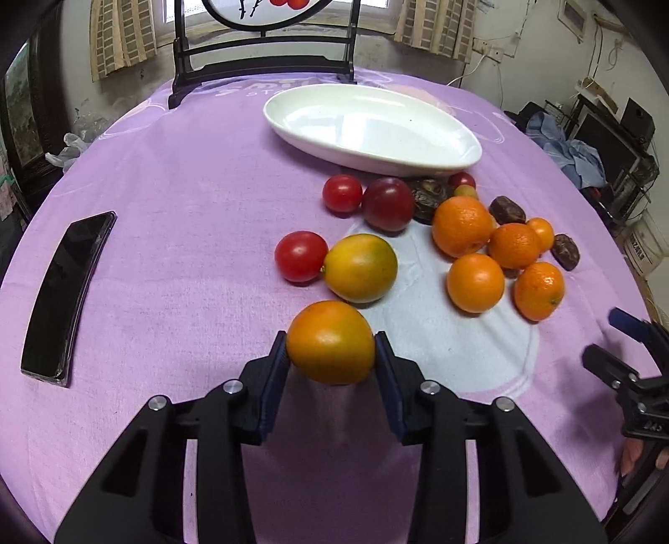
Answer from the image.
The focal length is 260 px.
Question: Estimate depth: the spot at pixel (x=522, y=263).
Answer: approximately 15.1 centimetres

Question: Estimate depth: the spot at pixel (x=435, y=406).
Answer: approximately 6.5 centimetres

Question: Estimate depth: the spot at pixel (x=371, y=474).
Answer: approximately 9.5 centimetres

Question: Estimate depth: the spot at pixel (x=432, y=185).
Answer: approximately 19.2 centimetres

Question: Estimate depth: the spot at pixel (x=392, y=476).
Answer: approximately 9.4 centimetres

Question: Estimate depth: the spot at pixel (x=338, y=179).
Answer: approximately 17.7 centimetres

